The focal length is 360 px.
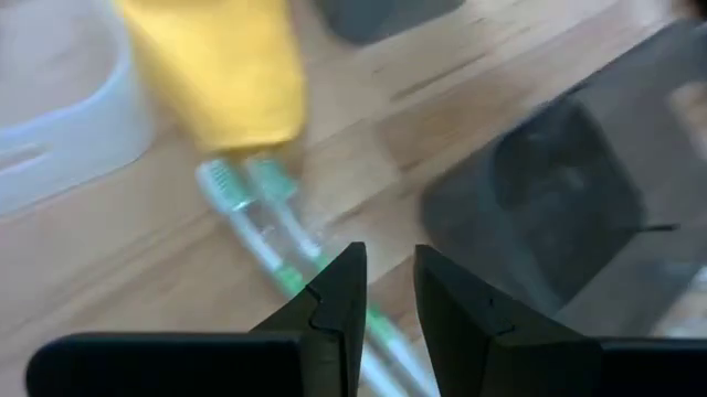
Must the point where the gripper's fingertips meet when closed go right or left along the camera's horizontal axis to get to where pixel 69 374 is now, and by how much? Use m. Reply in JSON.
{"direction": "left", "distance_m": 0.038}

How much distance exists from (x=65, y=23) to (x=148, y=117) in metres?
0.062

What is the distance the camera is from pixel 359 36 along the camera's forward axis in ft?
0.748

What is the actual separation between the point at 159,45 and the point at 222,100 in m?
0.037

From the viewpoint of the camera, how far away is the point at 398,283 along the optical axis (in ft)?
0.721

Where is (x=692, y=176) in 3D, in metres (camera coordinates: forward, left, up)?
(0.271, -0.257, 0.019)

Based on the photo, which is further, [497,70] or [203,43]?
[497,70]

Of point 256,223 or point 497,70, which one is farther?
point 497,70

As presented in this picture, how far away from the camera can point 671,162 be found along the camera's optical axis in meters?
0.272

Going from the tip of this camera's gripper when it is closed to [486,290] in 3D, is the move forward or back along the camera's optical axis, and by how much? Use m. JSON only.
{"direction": "back", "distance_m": 0.037}

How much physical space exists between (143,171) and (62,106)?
49mm

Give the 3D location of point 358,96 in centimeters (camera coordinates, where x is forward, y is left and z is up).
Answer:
(23.2, -0.2, 6.8)

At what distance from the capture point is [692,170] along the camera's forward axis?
27.1cm

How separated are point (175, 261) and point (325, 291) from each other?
0.474ft

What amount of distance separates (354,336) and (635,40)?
40.6 centimetres

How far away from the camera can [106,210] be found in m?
0.180

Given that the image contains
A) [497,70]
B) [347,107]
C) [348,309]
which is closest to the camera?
[348,309]

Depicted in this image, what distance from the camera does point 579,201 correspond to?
27.0 centimetres

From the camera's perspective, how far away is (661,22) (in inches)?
13.52

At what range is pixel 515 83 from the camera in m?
0.275

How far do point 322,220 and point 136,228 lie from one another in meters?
0.097

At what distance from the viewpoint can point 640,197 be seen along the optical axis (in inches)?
11.39

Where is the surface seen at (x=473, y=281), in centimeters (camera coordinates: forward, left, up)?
(7.7, -2.5, -1.7)

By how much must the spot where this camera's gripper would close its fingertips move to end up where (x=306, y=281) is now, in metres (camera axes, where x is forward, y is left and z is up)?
(0.094, 0.038, -0.027)

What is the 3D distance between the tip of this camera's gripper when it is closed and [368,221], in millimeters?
111

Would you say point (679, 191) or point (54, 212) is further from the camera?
point (679, 191)

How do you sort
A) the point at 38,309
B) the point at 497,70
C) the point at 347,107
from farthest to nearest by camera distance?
1. the point at 497,70
2. the point at 347,107
3. the point at 38,309
